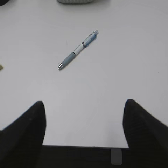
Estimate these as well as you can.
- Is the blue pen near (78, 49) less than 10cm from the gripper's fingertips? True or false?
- False.
